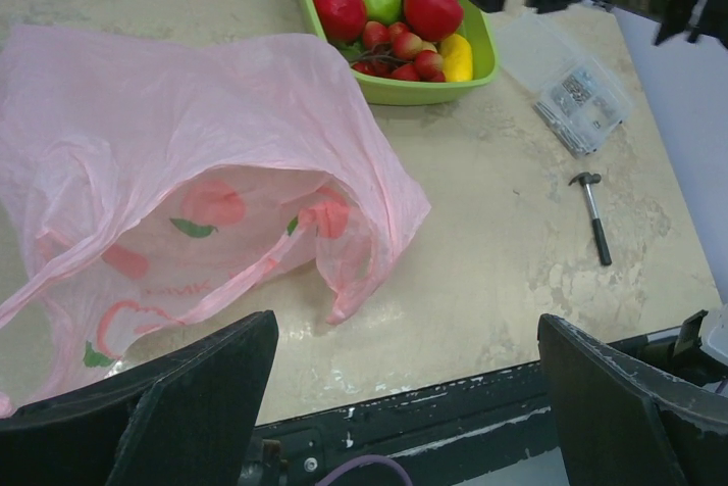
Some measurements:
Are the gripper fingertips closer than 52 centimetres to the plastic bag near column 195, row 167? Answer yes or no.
yes
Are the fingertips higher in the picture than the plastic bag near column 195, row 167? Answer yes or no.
no
